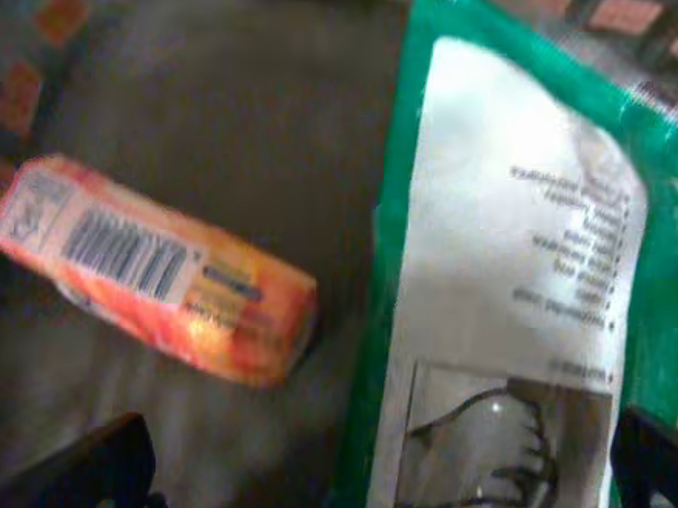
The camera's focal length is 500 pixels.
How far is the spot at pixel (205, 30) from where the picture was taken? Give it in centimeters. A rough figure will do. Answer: 18 centimeters
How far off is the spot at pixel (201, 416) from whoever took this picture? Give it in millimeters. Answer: 160 millimeters
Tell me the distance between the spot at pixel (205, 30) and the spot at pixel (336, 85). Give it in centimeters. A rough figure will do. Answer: 5 centimeters
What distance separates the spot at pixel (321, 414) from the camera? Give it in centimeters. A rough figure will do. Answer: 16 centimeters
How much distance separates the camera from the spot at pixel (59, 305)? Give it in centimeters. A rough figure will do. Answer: 17 centimeters
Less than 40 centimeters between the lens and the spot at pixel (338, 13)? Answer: yes
